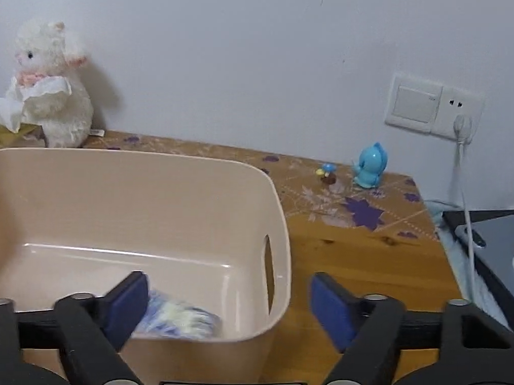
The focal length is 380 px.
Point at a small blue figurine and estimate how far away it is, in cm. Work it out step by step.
Location: (370, 166)
Endpoints: (361, 187), (380, 143)
Size in the image = sqrt((380 - 361)^2 + (187 - 143)^2) = 48 px
Physical size: about 7.5 cm
Distance = focal length * physical size / size in the image = 380 * 7.5 / 48 = 59.4 cm
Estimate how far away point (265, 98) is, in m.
0.608
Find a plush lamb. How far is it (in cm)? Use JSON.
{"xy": [49, 54], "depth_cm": 51.8}
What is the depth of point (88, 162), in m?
0.342
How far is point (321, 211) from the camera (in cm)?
50.3
